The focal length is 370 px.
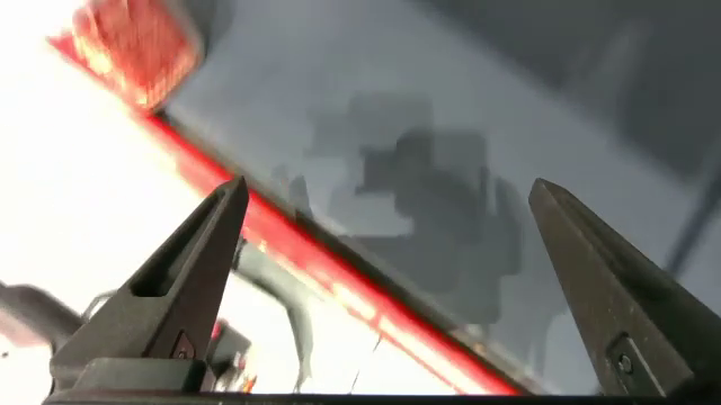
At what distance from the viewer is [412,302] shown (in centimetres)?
18.1

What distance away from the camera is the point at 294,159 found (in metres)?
0.191

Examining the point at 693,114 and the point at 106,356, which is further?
the point at 693,114

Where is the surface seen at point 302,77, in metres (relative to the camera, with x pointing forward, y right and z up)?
(0.199, -0.032, 0.068)

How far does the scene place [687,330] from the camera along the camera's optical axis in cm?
6.8

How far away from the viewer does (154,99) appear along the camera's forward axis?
0.191 meters

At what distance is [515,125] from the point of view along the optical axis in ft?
0.648

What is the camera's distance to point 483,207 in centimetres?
18.9

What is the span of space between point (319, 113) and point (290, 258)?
0.254 feet

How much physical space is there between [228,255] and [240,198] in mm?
20

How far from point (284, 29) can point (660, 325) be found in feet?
0.673

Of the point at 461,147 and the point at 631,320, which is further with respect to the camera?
the point at 461,147

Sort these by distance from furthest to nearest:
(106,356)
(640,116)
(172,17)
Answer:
(640,116) → (172,17) → (106,356)

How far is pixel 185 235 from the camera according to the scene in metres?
0.092

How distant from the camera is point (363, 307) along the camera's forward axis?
180mm

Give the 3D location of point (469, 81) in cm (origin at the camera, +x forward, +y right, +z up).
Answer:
(20.2, 5.9, 6.6)

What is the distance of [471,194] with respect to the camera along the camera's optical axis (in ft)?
0.624

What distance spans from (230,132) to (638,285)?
0.590 ft

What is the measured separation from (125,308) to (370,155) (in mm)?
138

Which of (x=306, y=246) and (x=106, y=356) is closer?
(x=106, y=356)

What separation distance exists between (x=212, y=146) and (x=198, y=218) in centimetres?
10.6

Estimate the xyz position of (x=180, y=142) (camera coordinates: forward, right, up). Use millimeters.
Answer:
(193, -95, 32)

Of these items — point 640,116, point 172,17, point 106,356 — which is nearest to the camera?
point 106,356
